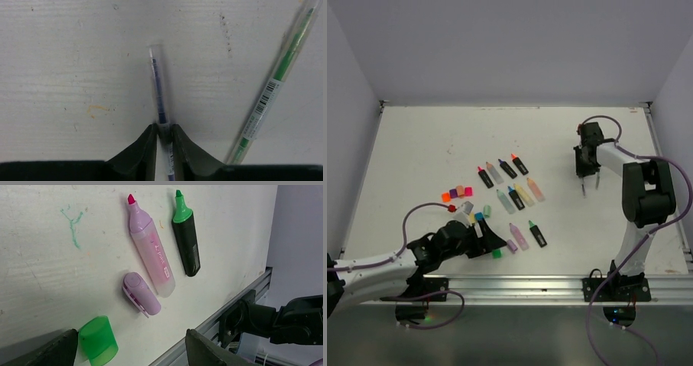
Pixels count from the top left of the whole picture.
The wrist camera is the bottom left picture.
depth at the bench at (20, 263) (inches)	4.7
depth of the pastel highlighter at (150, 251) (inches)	7.4
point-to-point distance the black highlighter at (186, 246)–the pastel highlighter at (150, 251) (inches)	2.5
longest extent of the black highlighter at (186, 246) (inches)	3.9
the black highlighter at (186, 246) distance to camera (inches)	9.3
